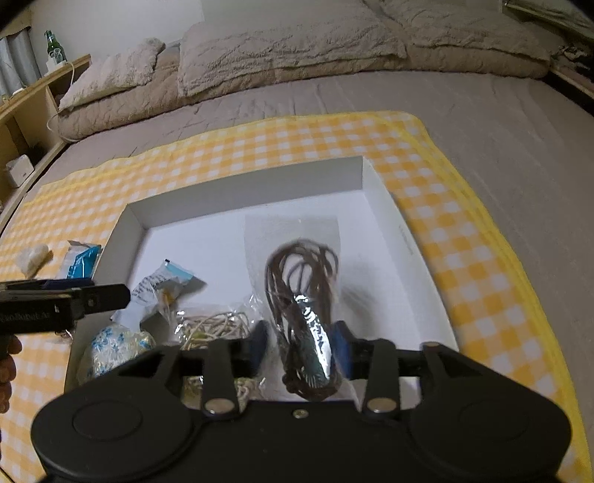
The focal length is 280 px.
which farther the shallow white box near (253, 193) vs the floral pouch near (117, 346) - The shallow white box.
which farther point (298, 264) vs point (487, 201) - Point (487, 201).
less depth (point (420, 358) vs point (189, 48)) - Point (420, 358).
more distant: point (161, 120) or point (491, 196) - Point (161, 120).
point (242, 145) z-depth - 45 cm.
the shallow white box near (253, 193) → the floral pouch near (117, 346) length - 23 cm.
